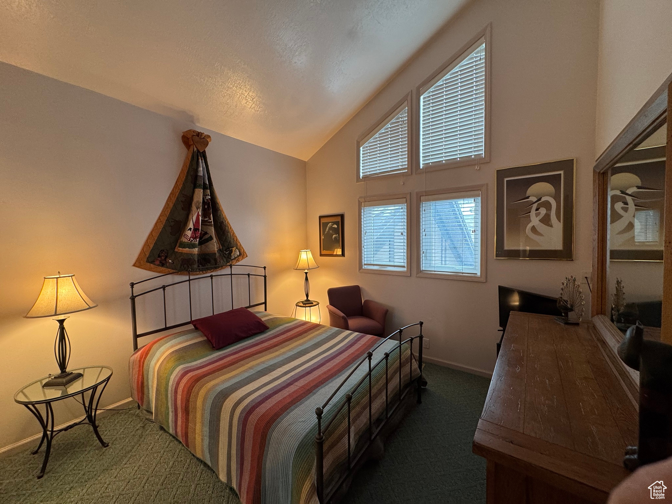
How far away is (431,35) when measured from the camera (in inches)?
124

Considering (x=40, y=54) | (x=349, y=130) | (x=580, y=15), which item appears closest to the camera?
(x=40, y=54)

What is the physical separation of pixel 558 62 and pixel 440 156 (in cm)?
125

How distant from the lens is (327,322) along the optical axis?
420 cm

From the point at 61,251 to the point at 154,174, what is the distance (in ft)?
3.24

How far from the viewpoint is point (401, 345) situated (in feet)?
7.61

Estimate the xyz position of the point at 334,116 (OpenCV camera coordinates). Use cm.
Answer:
(-2, -187, 370)

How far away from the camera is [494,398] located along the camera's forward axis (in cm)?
119

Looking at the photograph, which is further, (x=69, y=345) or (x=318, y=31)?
(x=318, y=31)

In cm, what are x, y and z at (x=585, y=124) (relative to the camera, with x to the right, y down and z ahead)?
(223, -114, 240)

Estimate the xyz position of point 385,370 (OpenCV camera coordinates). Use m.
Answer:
(0.38, 0.92, 2.08)

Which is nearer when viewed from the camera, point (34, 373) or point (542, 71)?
point (34, 373)

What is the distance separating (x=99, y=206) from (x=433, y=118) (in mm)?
3568

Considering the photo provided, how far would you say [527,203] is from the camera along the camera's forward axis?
272 cm

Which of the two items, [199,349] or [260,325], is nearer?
[199,349]

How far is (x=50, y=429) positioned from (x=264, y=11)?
378 cm

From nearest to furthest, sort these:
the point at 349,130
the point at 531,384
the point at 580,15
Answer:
the point at 531,384 < the point at 580,15 < the point at 349,130

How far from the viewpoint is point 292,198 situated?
4.14 metres

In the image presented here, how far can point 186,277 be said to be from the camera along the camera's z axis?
9.48 ft

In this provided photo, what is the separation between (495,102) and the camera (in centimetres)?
284

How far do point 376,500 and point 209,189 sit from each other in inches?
120

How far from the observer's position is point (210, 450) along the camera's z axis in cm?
171

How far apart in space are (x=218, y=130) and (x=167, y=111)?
21.7 inches
